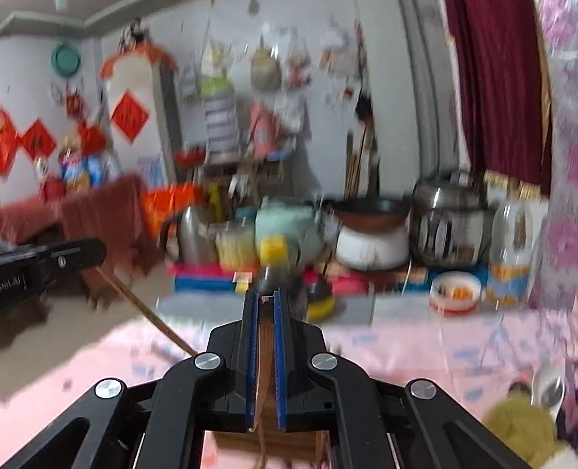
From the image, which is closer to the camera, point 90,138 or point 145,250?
point 145,250

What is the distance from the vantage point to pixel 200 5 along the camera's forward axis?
211.4cm

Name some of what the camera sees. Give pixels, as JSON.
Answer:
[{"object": "white spoon", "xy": [545, 386]}, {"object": "yellow-green mitt", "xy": [524, 430]}]

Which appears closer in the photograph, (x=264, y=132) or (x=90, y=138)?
(x=264, y=132)

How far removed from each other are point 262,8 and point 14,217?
2.37 meters

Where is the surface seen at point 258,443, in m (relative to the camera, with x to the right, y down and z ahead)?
(-0.033, 0.263, 0.334)

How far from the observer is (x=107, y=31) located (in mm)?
2259

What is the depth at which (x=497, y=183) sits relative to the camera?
814 mm

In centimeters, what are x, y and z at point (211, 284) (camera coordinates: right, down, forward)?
(-25.6, 16.6, 102.8)

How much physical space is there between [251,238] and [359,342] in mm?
575

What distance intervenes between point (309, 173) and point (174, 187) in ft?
3.44

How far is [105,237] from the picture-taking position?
1.75 metres

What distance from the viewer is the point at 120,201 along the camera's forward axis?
1888 millimetres

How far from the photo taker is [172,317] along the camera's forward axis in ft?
2.56

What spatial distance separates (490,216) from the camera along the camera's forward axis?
0.80 metres

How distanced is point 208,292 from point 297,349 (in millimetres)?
998

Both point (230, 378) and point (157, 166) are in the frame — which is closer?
point (230, 378)

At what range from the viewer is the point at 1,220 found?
56.36 inches
